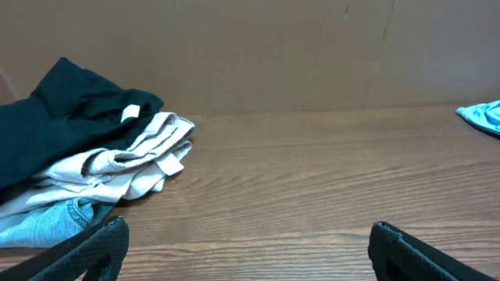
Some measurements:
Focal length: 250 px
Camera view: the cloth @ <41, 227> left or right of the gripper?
left
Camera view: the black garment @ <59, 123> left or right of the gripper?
left
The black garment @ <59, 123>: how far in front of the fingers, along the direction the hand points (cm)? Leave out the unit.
23.8
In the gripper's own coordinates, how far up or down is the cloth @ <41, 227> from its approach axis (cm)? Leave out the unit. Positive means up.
-13.1
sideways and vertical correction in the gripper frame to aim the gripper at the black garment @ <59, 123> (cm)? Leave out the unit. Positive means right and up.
(-25.3, -5.4)
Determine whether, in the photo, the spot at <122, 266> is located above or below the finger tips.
below
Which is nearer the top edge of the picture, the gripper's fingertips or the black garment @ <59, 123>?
the black garment @ <59, 123>
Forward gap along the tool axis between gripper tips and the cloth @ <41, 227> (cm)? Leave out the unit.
13.1
